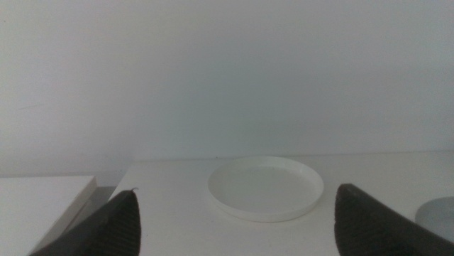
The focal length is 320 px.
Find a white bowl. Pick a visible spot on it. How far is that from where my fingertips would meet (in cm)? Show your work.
Where the fingertips would meet: at (237, 212), depth ≈ 11.9 cm
White bowl: at (265, 188), depth ≈ 53.4 cm
Forward = object depth − fingertip depth = 53.4 − 11.9 = 41.5 cm
Right of the fingertips ≈ 6.1 cm
Down from the fingertips ≈ 6.9 cm
Total distance = √(forward² + right² + down²) = √(41.5² + 6.1² + 6.9²) = 42.5 cm
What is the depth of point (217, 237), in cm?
42.3
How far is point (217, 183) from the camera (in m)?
0.55
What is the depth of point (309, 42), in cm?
58.3
